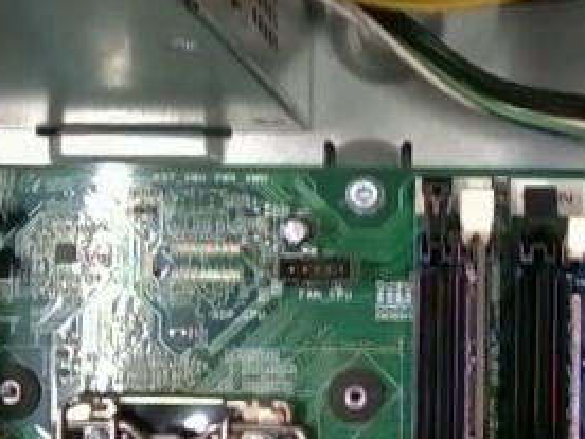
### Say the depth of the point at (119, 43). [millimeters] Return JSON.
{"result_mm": 123}

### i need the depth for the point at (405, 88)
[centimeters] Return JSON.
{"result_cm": 19.2}

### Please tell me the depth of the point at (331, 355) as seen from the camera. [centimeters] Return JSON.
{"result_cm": 18.1}

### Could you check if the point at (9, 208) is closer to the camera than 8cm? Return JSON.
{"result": false}

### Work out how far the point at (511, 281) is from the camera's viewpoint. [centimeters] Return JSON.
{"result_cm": 16.6}

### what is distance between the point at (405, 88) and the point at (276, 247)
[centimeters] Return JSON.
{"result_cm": 4.7}

